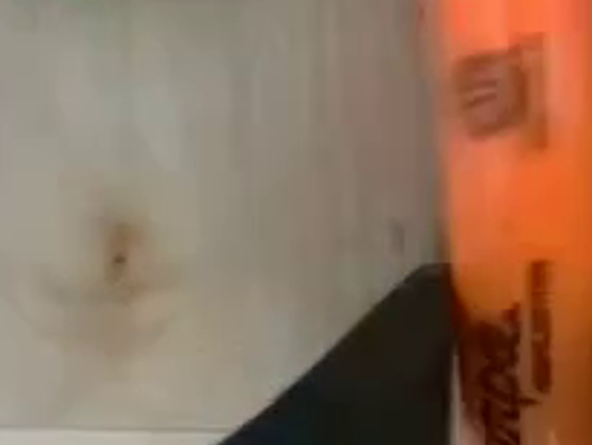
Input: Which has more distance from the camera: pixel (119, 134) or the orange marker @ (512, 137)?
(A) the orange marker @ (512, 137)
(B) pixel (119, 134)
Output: (B) pixel (119, 134)
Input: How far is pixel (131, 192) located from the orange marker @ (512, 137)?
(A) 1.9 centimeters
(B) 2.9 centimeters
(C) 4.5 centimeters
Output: (C) 4.5 centimeters
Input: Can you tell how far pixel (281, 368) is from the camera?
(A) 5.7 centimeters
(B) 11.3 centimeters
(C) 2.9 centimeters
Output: (B) 11.3 centimeters
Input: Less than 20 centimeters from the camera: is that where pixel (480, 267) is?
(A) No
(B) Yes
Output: (B) Yes
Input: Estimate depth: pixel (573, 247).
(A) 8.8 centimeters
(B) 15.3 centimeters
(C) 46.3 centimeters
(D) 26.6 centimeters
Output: (A) 8.8 centimeters
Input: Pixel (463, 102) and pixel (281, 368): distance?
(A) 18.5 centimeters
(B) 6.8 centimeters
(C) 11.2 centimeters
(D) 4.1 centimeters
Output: (D) 4.1 centimeters
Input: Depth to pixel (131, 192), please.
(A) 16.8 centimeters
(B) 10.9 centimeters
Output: (B) 10.9 centimeters
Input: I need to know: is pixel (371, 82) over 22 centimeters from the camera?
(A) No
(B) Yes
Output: (A) No
